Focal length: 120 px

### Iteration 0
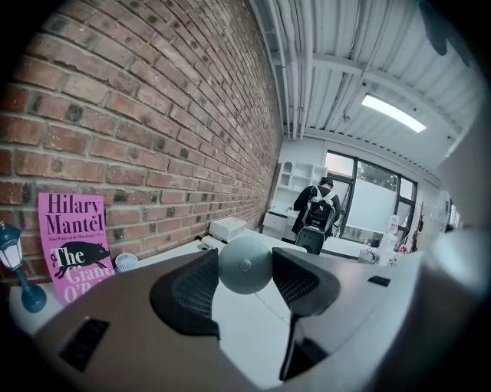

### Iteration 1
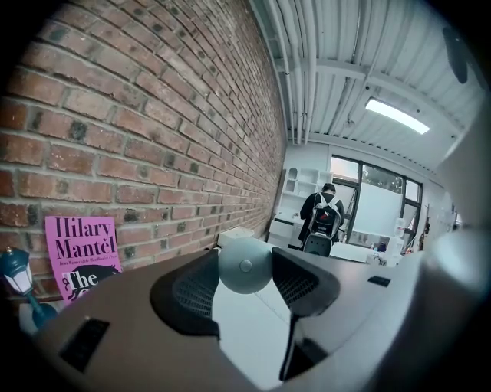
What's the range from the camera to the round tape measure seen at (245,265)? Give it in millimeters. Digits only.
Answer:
84
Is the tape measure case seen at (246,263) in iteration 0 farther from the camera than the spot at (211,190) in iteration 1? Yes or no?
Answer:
No
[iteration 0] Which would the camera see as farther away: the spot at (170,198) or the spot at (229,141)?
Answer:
spot at (229,141)
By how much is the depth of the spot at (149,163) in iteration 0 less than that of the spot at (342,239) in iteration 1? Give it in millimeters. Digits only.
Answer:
2007
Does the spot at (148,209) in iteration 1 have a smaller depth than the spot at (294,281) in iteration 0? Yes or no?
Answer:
No
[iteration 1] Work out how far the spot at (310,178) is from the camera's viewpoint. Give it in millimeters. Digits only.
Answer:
2353
